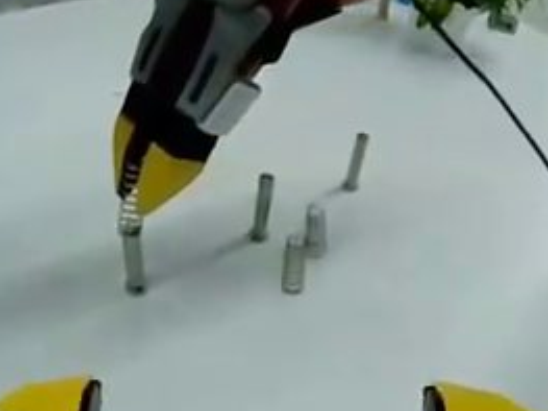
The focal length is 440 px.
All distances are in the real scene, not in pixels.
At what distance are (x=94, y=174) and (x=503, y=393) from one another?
15.26 inches

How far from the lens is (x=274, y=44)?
0.674ft

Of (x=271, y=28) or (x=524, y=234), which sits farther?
(x=524, y=234)

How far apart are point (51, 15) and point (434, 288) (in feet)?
3.111

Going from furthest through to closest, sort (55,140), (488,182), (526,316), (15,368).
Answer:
(488,182)
(55,140)
(526,316)
(15,368)

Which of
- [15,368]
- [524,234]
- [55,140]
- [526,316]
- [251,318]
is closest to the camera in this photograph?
[15,368]

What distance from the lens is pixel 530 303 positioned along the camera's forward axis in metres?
0.322

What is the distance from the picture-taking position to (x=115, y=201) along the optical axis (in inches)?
14.39

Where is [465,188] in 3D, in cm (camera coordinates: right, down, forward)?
(21.0, -1.7, 45.2)

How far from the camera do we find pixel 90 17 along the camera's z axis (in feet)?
2.694

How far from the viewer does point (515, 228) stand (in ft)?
1.327

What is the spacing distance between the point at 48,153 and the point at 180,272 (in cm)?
21.6

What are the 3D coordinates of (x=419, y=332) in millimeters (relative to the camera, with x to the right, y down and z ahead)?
(103, 91, 293)

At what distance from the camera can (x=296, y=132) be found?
19.75 inches

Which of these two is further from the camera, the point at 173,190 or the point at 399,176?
the point at 399,176

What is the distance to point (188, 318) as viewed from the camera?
282mm

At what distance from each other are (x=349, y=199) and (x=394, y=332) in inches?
5.99

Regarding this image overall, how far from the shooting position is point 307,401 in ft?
0.800

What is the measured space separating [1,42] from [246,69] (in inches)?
28.80

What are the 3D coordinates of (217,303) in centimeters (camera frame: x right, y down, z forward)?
(-3.8, 6.7, 29.5)

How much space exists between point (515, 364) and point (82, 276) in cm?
32.2

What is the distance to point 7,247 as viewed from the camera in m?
0.303
